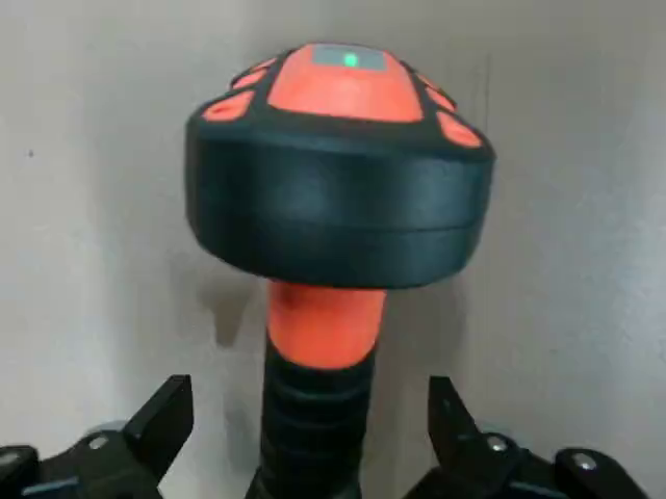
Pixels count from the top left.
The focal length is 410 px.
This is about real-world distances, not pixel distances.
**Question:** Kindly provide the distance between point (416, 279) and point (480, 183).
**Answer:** 2.3 cm

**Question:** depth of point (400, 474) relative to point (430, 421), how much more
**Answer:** 5.1 cm

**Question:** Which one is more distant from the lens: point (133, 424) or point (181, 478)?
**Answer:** point (181, 478)

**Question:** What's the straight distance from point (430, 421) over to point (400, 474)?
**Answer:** 6.9 cm

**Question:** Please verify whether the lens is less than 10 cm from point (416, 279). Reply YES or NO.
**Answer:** YES

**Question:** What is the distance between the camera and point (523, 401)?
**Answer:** 18.6 cm

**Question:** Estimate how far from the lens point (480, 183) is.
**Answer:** 8.1 cm

